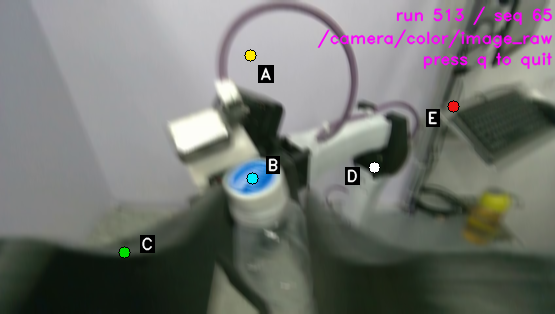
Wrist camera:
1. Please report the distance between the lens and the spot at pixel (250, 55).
718mm.
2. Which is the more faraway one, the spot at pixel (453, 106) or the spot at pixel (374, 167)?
The spot at pixel (453, 106).
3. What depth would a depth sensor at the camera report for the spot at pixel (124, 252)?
64mm.
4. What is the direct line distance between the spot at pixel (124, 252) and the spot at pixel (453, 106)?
825mm.
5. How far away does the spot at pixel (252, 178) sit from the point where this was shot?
144mm.
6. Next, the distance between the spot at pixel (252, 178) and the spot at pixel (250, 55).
638mm.
